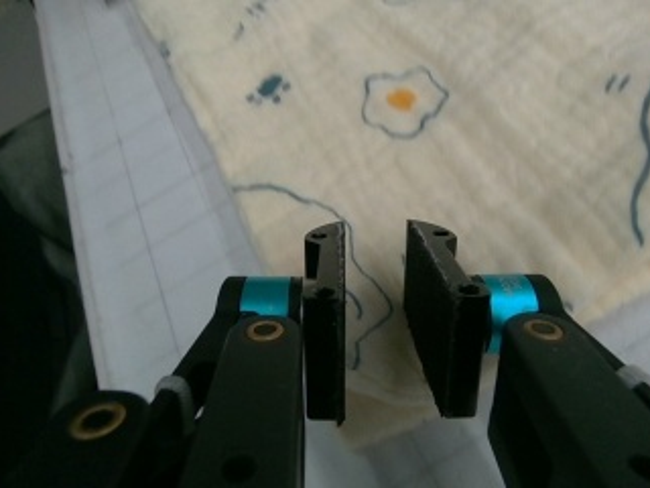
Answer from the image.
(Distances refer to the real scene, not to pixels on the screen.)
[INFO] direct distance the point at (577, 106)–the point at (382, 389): 97 mm.
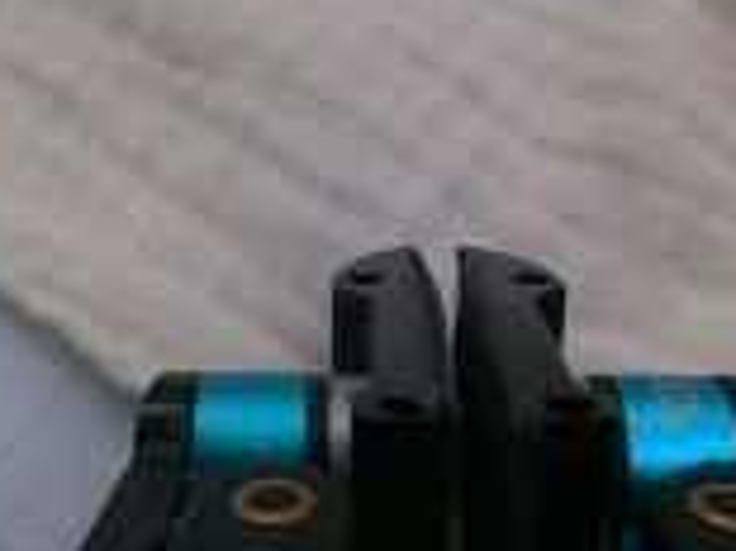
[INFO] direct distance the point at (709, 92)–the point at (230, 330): 73 mm.
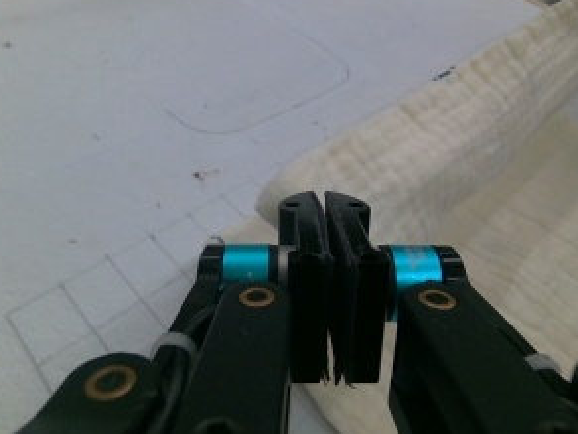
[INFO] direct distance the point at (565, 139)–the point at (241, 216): 251 mm.
